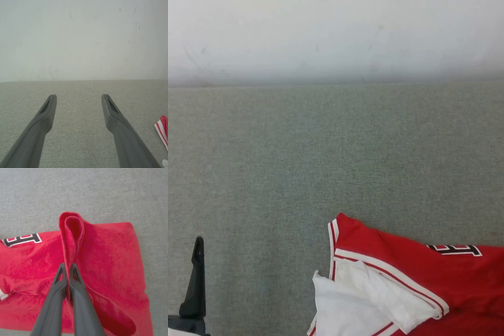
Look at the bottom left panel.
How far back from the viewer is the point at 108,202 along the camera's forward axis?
16.5 centimetres

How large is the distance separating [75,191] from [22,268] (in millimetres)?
139

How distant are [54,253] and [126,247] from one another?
3.55 inches

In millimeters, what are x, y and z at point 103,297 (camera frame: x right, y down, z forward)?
(21, 51, 132)

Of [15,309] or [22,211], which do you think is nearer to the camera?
[15,309]

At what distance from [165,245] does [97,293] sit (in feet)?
0.330

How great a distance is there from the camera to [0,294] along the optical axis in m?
0.147

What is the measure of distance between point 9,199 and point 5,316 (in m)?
0.200

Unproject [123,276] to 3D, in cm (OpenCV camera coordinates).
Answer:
(4.6, 2.8, 14.4)

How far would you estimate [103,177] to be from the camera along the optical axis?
0.174 meters

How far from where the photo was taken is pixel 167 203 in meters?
0.157

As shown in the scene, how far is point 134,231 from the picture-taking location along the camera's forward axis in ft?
0.494

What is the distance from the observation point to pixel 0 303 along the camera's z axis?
0.511 ft

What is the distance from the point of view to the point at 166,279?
0.479ft

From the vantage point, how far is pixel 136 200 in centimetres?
16.1

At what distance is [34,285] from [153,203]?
0.190 m

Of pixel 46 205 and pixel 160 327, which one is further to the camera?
pixel 46 205

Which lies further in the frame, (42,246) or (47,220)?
(47,220)

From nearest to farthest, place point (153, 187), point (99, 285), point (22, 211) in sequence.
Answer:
point (99, 285), point (153, 187), point (22, 211)

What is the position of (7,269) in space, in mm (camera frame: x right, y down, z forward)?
(-113, 26, 156)

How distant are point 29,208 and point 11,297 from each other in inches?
5.67

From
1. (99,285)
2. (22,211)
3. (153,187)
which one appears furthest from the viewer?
(22,211)

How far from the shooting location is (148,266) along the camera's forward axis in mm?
149
